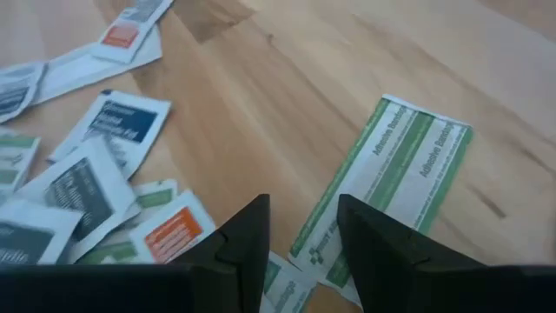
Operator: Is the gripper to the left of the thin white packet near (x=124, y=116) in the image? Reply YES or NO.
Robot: NO
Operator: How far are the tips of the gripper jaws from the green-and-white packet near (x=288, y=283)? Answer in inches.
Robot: 1.5 inches
